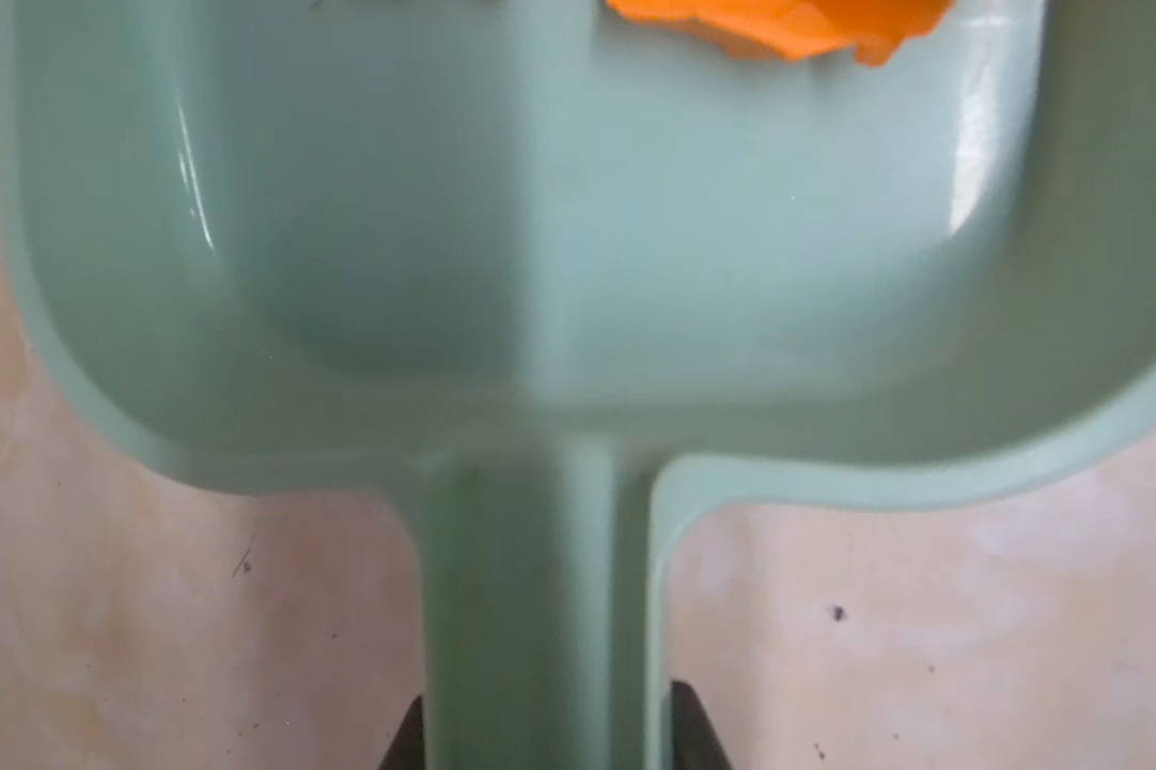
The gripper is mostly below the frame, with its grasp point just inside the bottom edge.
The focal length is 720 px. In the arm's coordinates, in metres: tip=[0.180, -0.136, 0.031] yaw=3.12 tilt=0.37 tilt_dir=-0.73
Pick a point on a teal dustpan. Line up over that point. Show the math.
Teal dustpan: at (426, 239)
Spot straight below the gripper: (531, 744)
Offset right in the image ~ -0.023 m
Offset up in the image ~ 0.059 m
Image right, in the arm's axes = (cos(yaw), sin(yaw)) = (cos(3.12), sin(3.12)) = (-1.000, 0.022)
Image up, in the arm's axes = (-sin(yaw), cos(yaw)) = (-0.022, -1.000)
Move = offset right * image right + offset up * image up = -0.023 * (-1.000, 0.022) + 0.059 * (-0.022, -1.000) = (0.022, -0.060) m
Target = tip + move = (0.180, -0.136) + (0.022, -0.060) = (0.202, -0.196) m
Distance to move = sqrt(0.022**2 + (-0.060)**2) = 0.064 m
Lined up before moving (within 0.02 m)? 0.064 >= 0.02, so no
